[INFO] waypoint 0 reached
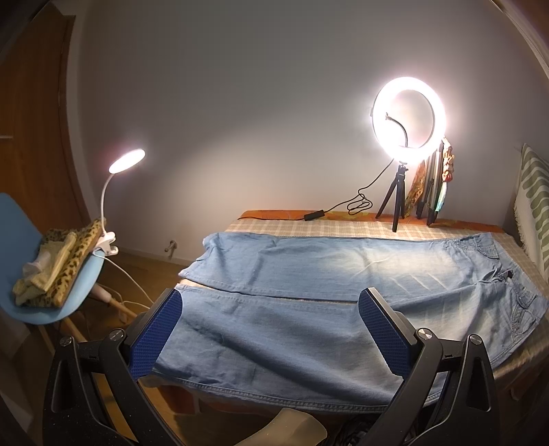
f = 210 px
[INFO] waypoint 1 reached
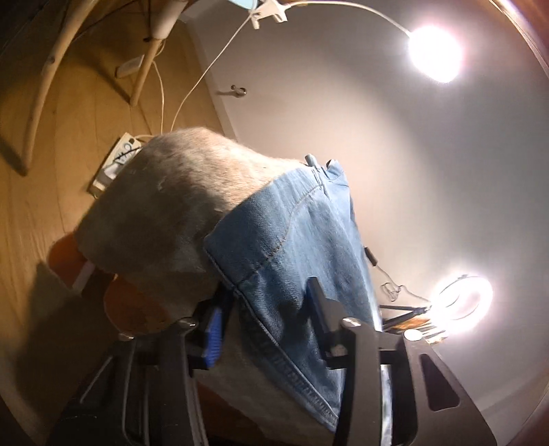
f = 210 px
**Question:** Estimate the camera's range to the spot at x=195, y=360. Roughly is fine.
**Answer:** 61 mm

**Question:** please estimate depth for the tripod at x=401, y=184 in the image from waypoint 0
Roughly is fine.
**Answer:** 532 mm

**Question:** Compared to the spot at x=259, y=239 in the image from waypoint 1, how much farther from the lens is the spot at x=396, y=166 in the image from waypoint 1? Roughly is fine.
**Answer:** 449 mm

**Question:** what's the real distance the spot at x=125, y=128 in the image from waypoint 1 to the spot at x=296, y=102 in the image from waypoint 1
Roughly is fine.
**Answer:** 522 mm

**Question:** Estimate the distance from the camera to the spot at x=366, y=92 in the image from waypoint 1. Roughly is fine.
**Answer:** 514 mm

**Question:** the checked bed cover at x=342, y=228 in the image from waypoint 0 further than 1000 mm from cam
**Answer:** nope

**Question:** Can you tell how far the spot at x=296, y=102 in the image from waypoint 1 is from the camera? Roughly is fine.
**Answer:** 609 mm

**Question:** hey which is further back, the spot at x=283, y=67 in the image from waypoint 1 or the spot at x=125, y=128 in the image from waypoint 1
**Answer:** the spot at x=283, y=67 in the image from waypoint 1

